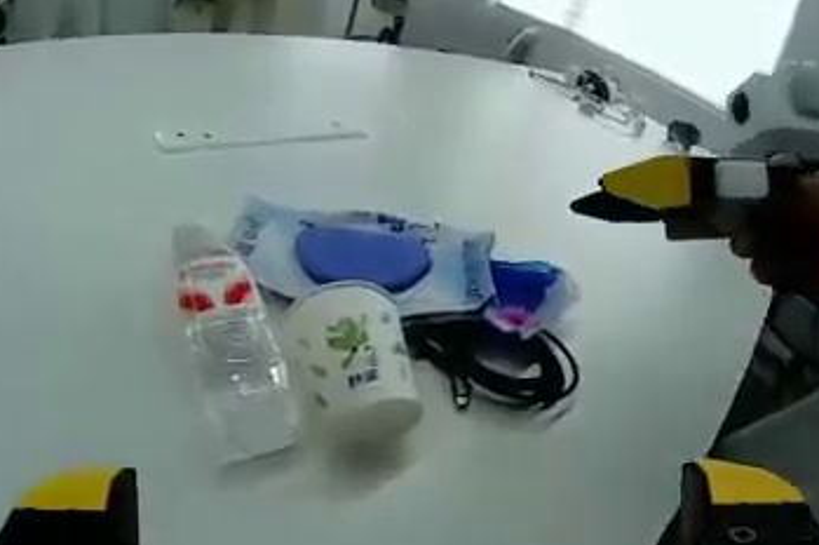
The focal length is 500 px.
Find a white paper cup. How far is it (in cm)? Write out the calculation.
Position in the image: (346, 348)
Opposite edges: (330, 284), (368, 442)
Span in the image = sqrt((368 - 330)^2 + (442 - 284)^2) = 163 px
True span ≈ 9.4 cm
Distance from the camera = focal length * true span / span in the image = 500 * 9.4 / 163 = 28.8 cm
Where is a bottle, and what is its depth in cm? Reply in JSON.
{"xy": [233, 341], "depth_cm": 24.9}
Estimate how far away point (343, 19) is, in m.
3.664
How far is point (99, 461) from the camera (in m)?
0.210
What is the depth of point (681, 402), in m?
0.386
